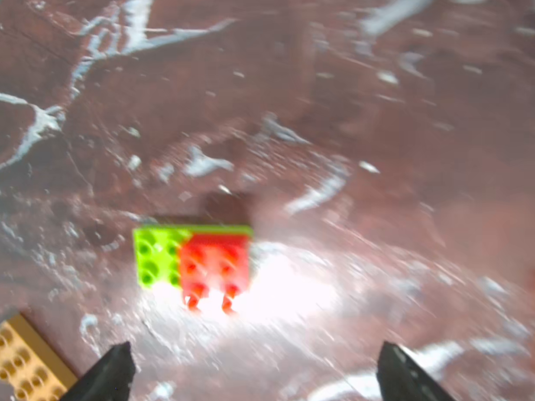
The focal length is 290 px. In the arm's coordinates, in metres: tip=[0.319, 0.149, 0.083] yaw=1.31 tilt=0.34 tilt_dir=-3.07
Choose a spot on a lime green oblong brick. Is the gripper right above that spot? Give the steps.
Lime green oblong brick: pixel (157, 240)
Spot straight below the gripper: (269, 269)
Gap right in the picture ≈ -0.060 m
Gap up in the picture ≈ 0.016 m
Picture right, in the arm's axes = (cos(yaw), sin(yaw)) = (cos(1.31), sin(1.31)) = (0.258, 0.966)
Picture up, in the arm's axes = (-sin(yaw), cos(yaw)) = (-0.966, 0.258)
Move = gap right * picture right + gap up * picture up = -0.060 * (0.258, 0.966) + 0.016 * (-0.966, 0.258) = (-0.031, -0.054) m
New position = tip + move = (0.319, 0.149) + (-0.031, -0.054) = (0.288, 0.095) m
Distance to move = sqrt((-0.031)^2 + (-0.054)^2) = 0.062 m
Lined up (within 0.02 m)? 0.062 >= 0.02, so no
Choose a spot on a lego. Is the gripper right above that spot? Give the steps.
Lego: pixel (30, 367)
Spot straight below the gripper: (269, 269)
Gap right in the picture ≈ -0.151 m
Gap up in the picture ≈ -0.068 m
Picture right, in the arm's axes = (cos(yaw), sin(yaw)) = (cos(1.31), sin(1.31)) = (0.258, 0.966)
Picture up, in the arm's axes = (-sin(yaw), cos(yaw)) = (-0.966, 0.258)
Move = gap right * picture right + gap up * picture up = -0.151 * (0.258, 0.966) + (-0.068) * (-0.966, 0.258) = (0.027, -0.163) m
New position = tip + move = (0.319, 0.149) + (0.027, -0.163) = (0.346, -0.014) m
Distance to move = sqrt(0.027^2 + (-0.163)^2) = 0.165 m
Lined up (within 0.02 m)? 0.165 >= 0.02, so no
